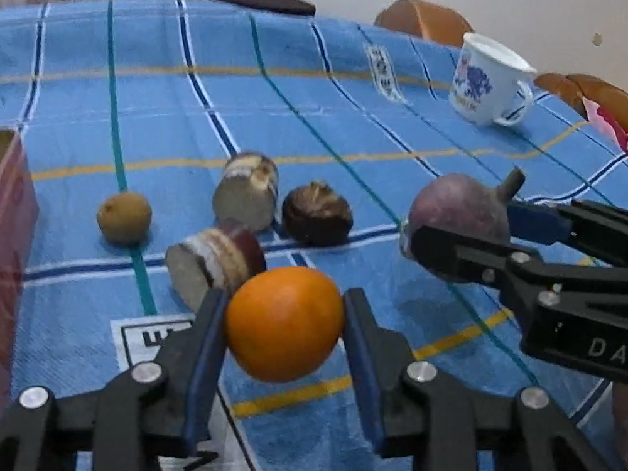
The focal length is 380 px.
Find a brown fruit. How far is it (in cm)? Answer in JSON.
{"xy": [126, 213], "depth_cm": 17.3}
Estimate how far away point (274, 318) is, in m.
0.101
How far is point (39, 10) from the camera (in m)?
0.315
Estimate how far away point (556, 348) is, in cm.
8.5
